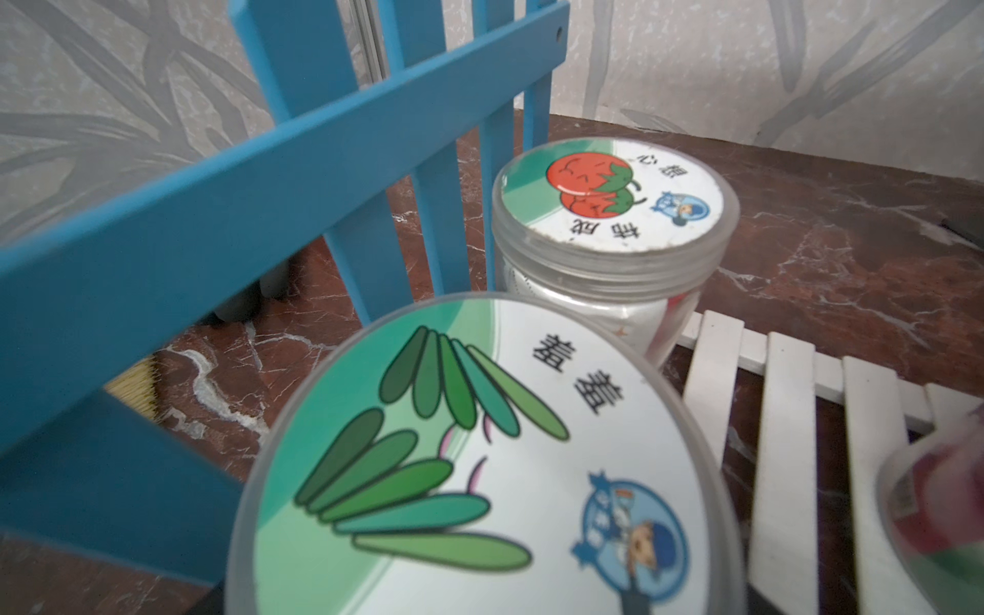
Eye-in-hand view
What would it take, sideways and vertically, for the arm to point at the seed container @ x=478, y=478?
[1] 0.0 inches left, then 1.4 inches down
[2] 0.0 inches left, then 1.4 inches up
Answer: [2] 0.0 inches left, then 1.4 inches up
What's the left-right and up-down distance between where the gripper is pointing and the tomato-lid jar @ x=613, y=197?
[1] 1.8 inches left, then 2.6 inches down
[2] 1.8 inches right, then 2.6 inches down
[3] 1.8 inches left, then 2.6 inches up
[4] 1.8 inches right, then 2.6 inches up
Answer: [4] 1.8 inches right, then 2.6 inches up
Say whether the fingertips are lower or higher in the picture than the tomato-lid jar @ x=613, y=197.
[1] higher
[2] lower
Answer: [2] lower
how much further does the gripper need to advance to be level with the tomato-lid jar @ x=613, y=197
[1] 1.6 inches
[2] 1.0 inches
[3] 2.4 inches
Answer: [3] 2.4 inches
